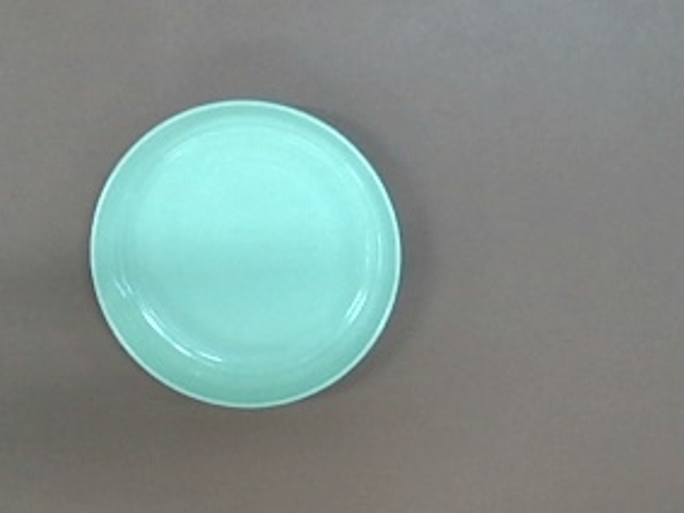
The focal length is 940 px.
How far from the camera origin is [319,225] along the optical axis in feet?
2.00

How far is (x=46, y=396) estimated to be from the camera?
0.64 metres

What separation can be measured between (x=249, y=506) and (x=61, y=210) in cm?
24.0

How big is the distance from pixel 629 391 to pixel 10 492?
433 millimetres

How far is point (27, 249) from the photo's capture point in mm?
623

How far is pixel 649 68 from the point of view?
0.59 m

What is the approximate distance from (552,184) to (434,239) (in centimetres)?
8.4

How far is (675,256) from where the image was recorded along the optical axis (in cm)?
60.9

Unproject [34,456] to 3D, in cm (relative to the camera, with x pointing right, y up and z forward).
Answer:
(-21.4, -13.9, 64.6)

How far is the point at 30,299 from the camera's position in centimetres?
62.8

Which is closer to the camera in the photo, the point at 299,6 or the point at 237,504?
the point at 299,6

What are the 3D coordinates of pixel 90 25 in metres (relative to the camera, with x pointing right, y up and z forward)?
(-0.162, 0.148, 0.599)

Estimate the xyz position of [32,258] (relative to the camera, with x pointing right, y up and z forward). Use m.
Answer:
(-0.207, -0.002, 0.624)

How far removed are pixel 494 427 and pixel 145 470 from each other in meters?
0.24

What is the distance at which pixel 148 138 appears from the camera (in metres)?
0.58

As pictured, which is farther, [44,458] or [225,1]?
[44,458]

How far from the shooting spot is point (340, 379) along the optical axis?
24.82 inches

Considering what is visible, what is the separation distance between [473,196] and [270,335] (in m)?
0.16

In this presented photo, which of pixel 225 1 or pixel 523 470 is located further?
pixel 523 470

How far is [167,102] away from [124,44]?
0.150 feet

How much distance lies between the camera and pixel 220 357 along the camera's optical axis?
62.4 centimetres
